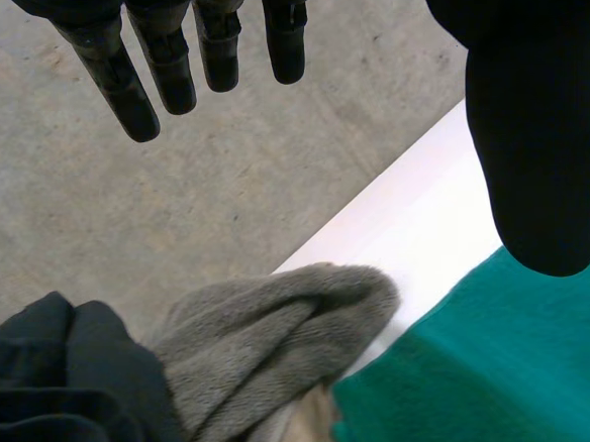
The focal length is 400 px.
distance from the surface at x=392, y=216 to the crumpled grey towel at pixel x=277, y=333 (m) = 0.236
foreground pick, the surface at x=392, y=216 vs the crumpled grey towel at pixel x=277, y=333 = crumpled grey towel at pixel x=277, y=333
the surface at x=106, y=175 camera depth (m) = 0.535
